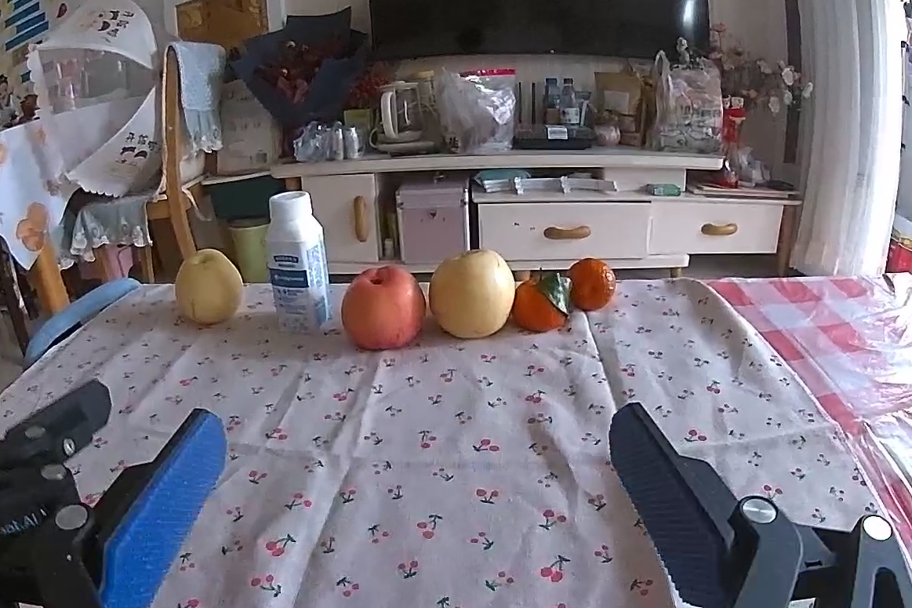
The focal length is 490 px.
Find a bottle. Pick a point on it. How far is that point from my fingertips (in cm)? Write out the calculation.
Where the fingertips would meet: at (426, 411), depth ≈ 12.9 cm
Bottle: at (299, 261), depth ≈ 44.3 cm
Ahead = object depth − fingertip depth = 44.3 − 12.9 = 31.4 cm
Right of the fingertips ≈ -11.6 cm
Down from the fingertips ≈ -5.2 cm
Distance = √(ahead² + right² + down²) = √(31.4² + (-11.6)² + (-5.2)²) = 33.9 cm
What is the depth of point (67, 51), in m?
1.040
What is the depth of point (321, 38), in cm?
148.5
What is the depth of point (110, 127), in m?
1.314
